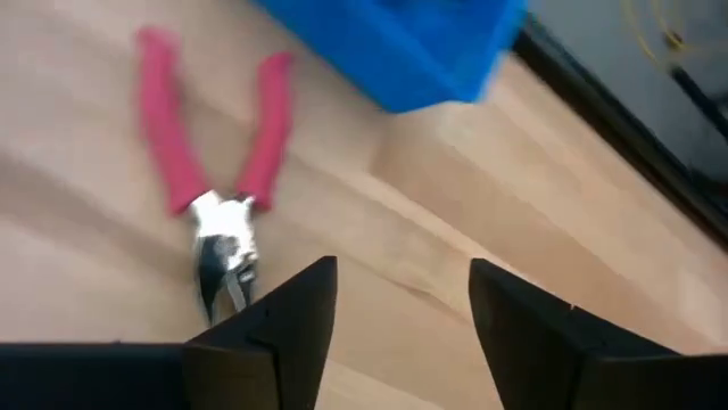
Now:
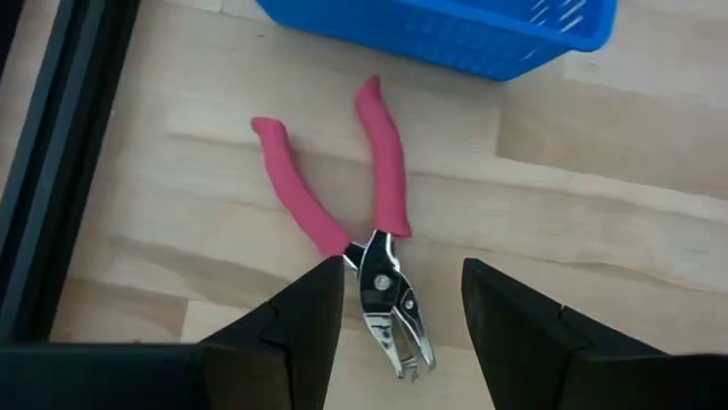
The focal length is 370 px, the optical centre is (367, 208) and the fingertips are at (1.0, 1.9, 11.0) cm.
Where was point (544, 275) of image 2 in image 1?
[379, 289]
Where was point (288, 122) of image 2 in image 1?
[183, 50]
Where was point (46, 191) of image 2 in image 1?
out of view
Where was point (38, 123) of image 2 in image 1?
out of view
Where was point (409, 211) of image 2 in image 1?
[276, 187]
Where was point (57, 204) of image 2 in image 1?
out of view
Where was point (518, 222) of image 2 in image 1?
[366, 233]
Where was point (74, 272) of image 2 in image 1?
out of view
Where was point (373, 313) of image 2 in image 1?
[205, 277]
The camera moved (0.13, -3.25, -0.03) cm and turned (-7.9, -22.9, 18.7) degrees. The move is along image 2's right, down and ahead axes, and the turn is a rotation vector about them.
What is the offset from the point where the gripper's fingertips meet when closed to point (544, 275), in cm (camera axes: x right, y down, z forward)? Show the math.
In image 1: (379, 289)
Lens distortion: small
Without the rotation = (379, 289) rotated by (7.9, 22.9, -18.7) degrees = (554, 208)
Disparity in y = 208 - 275 = -67 px
Pixels from centre = 208 - 208 = 0 px
Depth = (focal length · move down - pixels from centre · move ahead) / disparity = (370 · (-3.25) - 0 · (-0.03)) / (-67) = (-1202.5 - 0) / (-67) = -1202.5 / (-67) = 17.9 cm
Right of the camera = (x - centre x) · depth / focal length = (544 - 367) · 17.9 / 370 = 8.6 cm
Down from the camera = (y - centre y) · depth / focal length = (275 - 208) · 17.9 / 370 = 3.2 cm
From the fingertips = (right, down, depth) - fingertips = (8.6, 3.2, 17.9) - (1.0, 1.9, 11.0) = (7.6, 1.3, 6.9) cm
Would closing now pinch that exact spot? no
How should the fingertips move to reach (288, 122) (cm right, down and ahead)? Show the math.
In image 1: (183, 50)
Lens distortion: small
Without the rotation = (183, 50) rotated by (7.9, 22.9, -18.7) degrees = (293, 53)
Disparity in y = 53 - 122 = -69 px
Pixels from centre = 53 - 208 = -155 px
Depth = (focal length · move down - pixels from centre · move ahead) / disparity = (370 · (-3.25) - (-155) · (-0.03)) / (-69) = (-1202.5 - 4.65) / (-69) = -1207.15 / (-69) = 17.5 cm
Right of the camera = (x - centre x) · depth / focal length = (288 - 367) · 17.5 / 370 = -3.7 cm
Down from the camera = (y - centre y) · depth / focal length = (122 - 208) · 17.5 / 370 = -4.1 cm
From the fingertips = (right, down, depth) - fingertips = (-3.7, -4.1, 17.5) - (1.0, 1.9, 11.0) = (-4.7, -6.0, 6.5) cm
Would closing now pinch that exact spot? no
